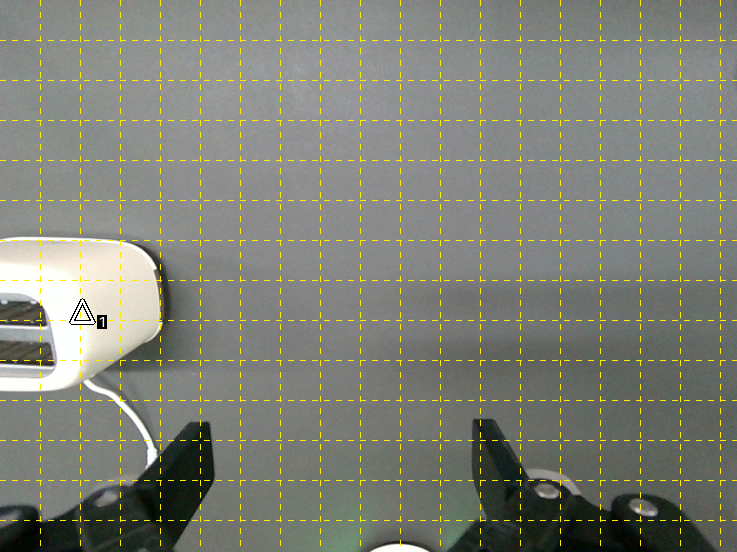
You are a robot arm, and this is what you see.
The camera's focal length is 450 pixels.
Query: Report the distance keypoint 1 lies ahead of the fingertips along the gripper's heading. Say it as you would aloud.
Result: ten inches
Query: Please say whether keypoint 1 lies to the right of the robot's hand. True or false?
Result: false
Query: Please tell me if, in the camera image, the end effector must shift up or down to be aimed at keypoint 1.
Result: up
